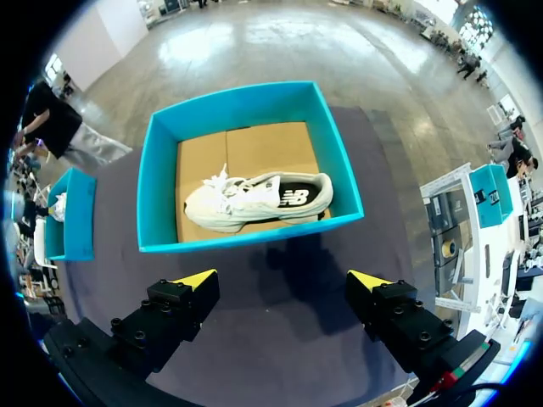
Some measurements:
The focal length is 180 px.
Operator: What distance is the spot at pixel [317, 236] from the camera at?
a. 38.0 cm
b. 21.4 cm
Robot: a
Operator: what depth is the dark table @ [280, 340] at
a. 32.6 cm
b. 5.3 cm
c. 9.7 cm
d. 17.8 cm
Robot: a
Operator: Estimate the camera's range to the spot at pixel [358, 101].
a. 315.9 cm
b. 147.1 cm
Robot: b
